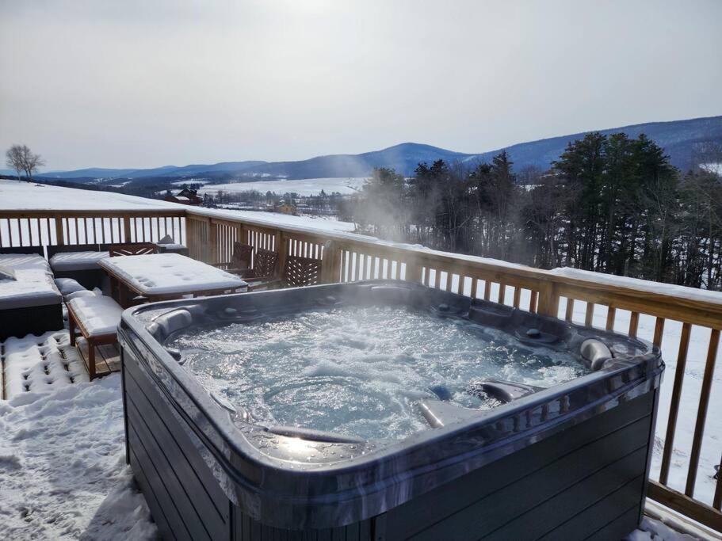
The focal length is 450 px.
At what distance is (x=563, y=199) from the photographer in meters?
22.9

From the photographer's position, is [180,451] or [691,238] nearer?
[180,451]

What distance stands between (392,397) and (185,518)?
895 millimetres

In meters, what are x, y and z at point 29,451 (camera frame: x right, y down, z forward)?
(-1.60, 0.87, 2.16)

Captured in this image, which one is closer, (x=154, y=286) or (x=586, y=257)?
(x=154, y=286)

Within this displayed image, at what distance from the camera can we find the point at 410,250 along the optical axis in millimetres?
3232

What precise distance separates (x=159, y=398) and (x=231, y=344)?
2.93ft

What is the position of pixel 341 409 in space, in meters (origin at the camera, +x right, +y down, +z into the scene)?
(-0.08, 0.56, 1.81)

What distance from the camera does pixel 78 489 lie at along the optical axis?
75.9 inches

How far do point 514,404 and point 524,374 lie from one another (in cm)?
102

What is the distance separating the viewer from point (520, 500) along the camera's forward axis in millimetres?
1251

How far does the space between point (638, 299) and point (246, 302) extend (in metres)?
2.04

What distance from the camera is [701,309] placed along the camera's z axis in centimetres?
169

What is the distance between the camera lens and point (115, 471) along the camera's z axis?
2.06 metres

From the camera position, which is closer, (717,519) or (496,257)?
(717,519)

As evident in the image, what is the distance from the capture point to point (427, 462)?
0.98m

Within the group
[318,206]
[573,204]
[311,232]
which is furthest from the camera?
[318,206]

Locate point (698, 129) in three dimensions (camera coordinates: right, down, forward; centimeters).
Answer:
(1613, -674, 2138)

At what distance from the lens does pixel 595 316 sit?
338 inches

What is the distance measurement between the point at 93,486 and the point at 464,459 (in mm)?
1746

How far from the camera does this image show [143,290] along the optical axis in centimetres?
325

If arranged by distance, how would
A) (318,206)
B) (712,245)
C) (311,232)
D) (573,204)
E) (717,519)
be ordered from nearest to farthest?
(717,519)
(311,232)
(712,245)
(573,204)
(318,206)

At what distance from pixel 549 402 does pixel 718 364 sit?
9.57 metres
